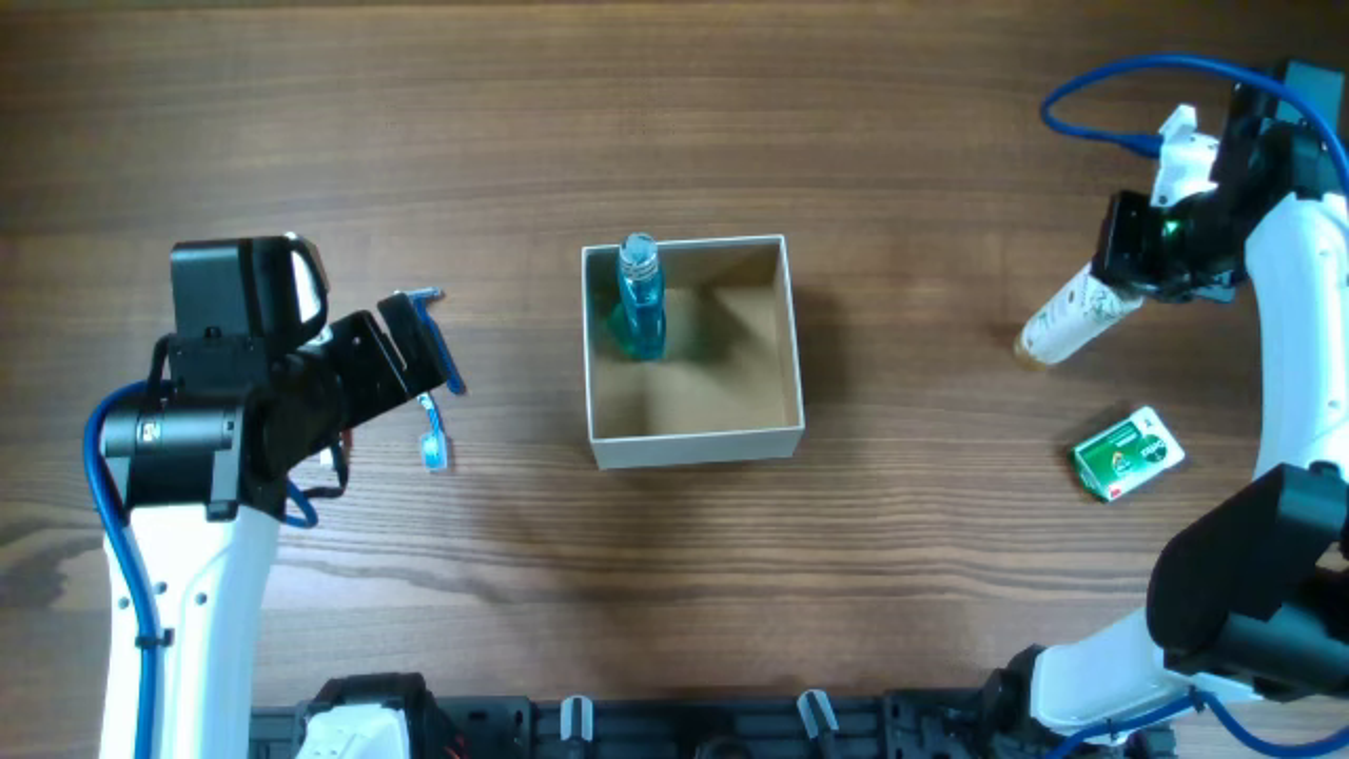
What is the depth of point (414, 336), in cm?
63.5
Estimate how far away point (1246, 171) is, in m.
0.544
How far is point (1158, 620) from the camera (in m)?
0.496
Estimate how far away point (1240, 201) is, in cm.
55.5
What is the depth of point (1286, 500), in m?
0.418
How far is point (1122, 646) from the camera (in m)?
0.574
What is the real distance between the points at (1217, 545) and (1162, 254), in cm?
28.9
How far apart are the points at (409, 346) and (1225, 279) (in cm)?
58.9
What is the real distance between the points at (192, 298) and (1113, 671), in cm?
56.0
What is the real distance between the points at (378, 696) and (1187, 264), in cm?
63.7
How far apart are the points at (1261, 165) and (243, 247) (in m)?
0.558
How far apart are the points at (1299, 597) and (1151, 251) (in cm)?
30.5
